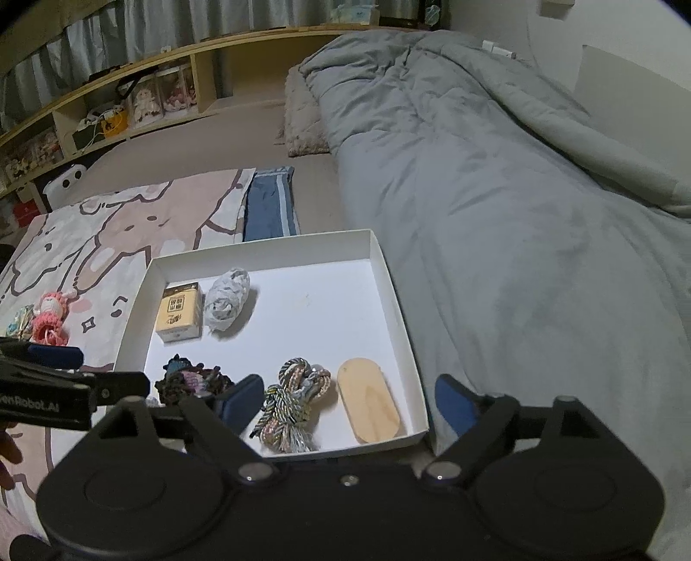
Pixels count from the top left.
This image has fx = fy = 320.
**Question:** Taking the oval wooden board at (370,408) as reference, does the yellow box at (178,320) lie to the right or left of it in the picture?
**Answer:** left

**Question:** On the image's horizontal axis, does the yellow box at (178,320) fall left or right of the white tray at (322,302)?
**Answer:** left

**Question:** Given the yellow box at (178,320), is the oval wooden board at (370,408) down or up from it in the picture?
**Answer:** down

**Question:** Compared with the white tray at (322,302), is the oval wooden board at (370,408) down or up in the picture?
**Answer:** down

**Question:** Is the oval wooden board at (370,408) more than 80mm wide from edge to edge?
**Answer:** no

